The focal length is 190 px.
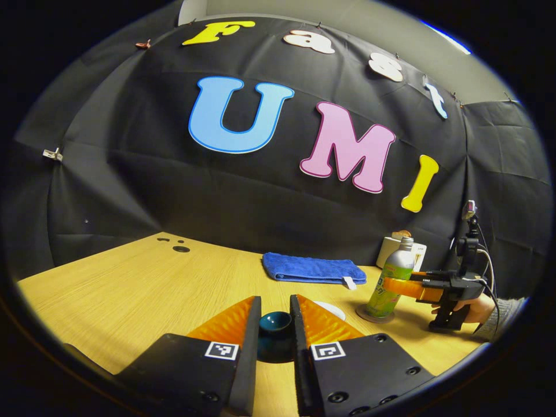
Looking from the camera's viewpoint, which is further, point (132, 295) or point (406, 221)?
point (406, 221)

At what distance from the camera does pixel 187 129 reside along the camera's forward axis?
1.732 ft

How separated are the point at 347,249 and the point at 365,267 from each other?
0.140m

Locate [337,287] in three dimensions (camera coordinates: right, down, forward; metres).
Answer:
(0.165, 0.247, 0.456)

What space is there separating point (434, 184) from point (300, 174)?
0.735 meters

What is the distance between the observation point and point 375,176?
2.220 feet

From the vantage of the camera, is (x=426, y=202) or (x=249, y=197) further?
(x=426, y=202)

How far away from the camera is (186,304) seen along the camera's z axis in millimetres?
239

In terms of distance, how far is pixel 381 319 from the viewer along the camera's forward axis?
265mm

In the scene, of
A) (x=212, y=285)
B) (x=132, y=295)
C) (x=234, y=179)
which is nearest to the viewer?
(x=132, y=295)

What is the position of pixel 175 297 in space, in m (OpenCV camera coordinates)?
(-0.174, 0.170, 0.246)

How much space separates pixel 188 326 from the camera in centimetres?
18.2

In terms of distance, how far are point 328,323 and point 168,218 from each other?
2.242 feet

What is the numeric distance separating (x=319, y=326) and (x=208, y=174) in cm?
60.3

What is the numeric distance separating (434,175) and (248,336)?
3.483ft

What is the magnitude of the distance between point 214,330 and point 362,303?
0.413m

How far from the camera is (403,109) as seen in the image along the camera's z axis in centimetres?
63.2

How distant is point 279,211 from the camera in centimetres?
65.9

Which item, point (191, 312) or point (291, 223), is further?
point (291, 223)

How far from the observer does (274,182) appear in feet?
2.072

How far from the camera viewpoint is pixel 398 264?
0.885ft

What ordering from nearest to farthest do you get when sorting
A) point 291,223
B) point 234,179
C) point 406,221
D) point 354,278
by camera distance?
point 354,278 → point 234,179 → point 291,223 → point 406,221

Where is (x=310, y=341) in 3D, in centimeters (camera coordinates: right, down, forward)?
(1.5, 7.2, 6.6)
